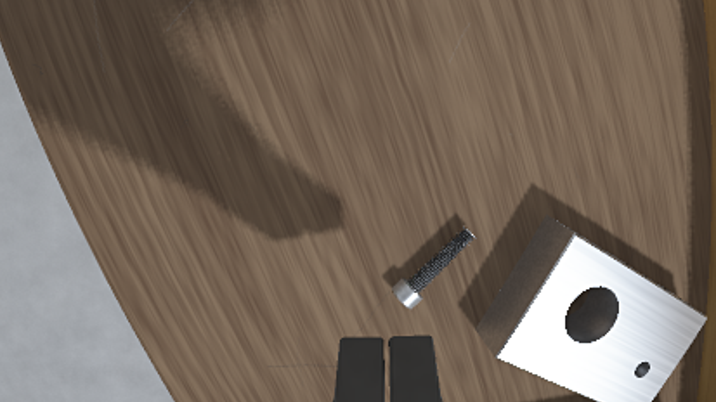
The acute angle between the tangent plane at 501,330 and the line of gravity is 1°.
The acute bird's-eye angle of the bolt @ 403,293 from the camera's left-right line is 45°.
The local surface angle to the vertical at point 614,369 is 90°.
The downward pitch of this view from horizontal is 73°.
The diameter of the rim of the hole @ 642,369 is 6 mm.
